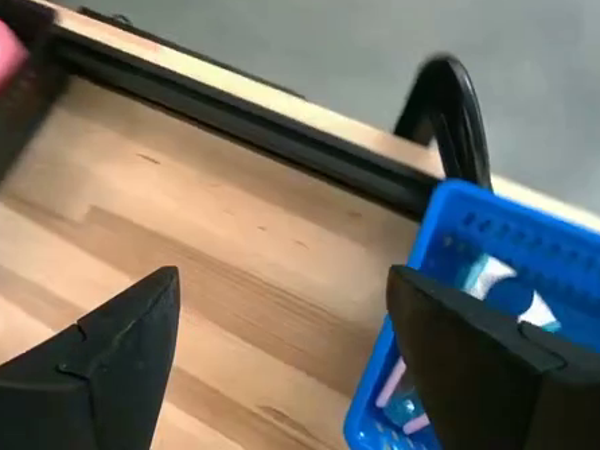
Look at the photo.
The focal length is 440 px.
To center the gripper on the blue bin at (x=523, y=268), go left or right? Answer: right
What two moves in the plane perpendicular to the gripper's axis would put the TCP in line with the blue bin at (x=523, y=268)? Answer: right: 11.7cm; down: 4.1cm
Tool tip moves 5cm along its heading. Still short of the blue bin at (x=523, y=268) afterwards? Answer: yes
